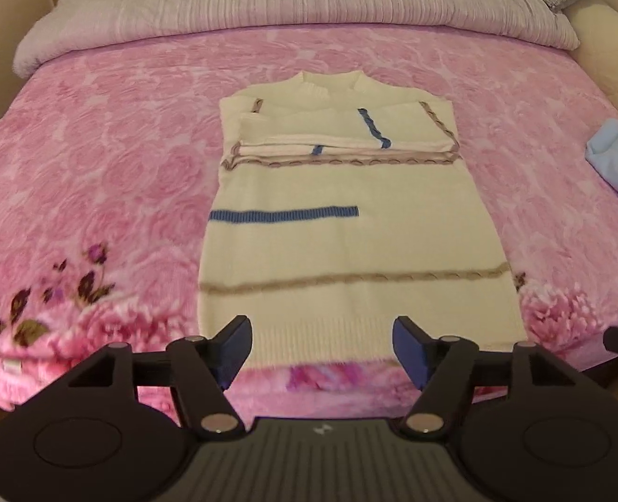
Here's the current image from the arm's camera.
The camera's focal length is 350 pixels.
[request] How far are the bed located at (x=94, y=172) and point (x=439, y=321) from each other?
[reply] About 0.64 m
[request] I'd like the distance from the camera to the bed located at (x=94, y=172).
[reply] About 0.57 m
[request] Depth of the ribbed hem located at (x=376, y=338) from the viewer?
[reply] About 0.42 m
[request] how far away is the cream sweater located at (x=353, y=239) from the camera in this shot
[reply] About 0.49 m
[request] Determine the additional camera distance of point (x=31, y=123) over point (x=575, y=251).
[reply] About 0.16 m
[request] Give me the depth of point (x=193, y=331).
[reply] About 0.42 m
[request] In this picture, how far from the camera is point (x=255, y=243)?
[reply] About 0.48 m
[request] How far into the scene is point (x=407, y=114), counting from the camera?
[reply] About 0.63 m
